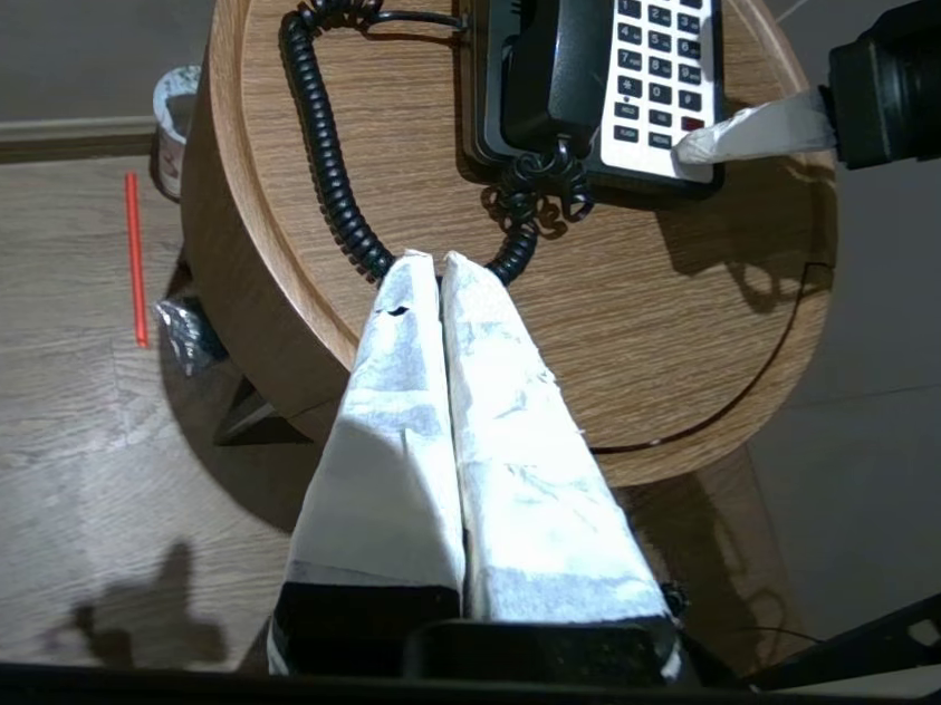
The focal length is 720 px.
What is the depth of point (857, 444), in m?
0.951
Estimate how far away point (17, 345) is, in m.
0.850
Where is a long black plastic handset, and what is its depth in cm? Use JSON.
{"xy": [553, 106], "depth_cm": 34.2}
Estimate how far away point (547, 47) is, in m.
0.345
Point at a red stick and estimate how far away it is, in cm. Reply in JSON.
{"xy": [131, 179], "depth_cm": 94.6}
